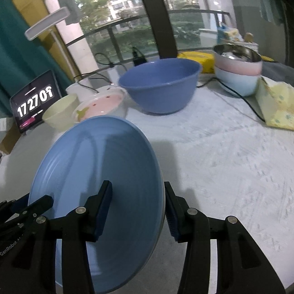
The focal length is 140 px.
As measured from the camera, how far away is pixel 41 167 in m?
0.161

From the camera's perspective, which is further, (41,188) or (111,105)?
(111,105)

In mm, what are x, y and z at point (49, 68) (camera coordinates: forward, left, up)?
(360, 355, 297)

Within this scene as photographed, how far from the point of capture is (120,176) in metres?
0.138

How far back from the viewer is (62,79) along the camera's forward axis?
0.407m

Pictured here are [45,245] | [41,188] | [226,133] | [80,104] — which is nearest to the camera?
[45,245]

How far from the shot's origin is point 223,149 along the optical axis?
0.606 feet

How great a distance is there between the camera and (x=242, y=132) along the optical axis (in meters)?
0.193

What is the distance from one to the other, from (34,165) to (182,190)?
0.346 metres

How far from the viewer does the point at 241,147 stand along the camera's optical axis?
176mm

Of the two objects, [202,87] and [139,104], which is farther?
[202,87]

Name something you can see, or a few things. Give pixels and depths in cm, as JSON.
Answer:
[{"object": "pink bowl", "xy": [240, 68], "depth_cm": 18.5}, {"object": "pale blue bowl", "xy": [237, 82], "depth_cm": 21.2}]

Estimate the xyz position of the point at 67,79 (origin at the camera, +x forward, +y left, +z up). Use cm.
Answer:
(41.6, 29.3, 25.6)

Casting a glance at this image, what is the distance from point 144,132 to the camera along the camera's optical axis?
0.253 m

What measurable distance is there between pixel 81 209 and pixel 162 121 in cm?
21.8

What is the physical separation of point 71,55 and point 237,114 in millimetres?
551

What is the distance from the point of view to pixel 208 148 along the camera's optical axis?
19.3 cm

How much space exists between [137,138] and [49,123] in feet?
0.960
